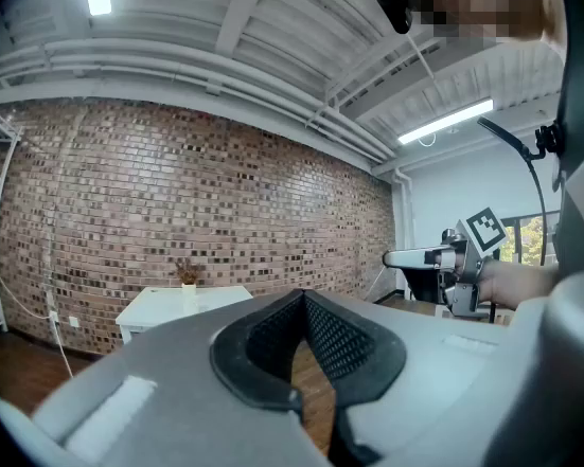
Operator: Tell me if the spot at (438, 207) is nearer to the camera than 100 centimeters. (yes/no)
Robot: no
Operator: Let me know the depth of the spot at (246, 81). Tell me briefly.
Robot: The camera is 107 centimeters from the spot at (246, 81).
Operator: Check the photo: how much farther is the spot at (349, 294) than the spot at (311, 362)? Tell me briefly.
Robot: By about 90 centimeters.
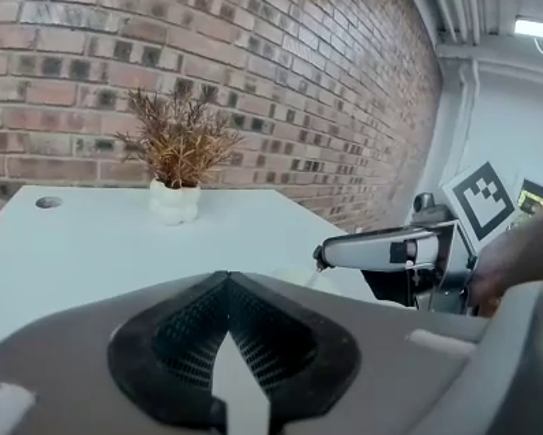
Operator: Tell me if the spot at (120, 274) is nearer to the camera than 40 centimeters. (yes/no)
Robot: yes
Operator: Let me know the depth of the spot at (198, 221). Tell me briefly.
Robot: The camera is 43 centimeters from the spot at (198, 221).
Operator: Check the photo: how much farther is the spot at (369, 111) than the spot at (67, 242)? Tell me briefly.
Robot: By about 82 centimeters.
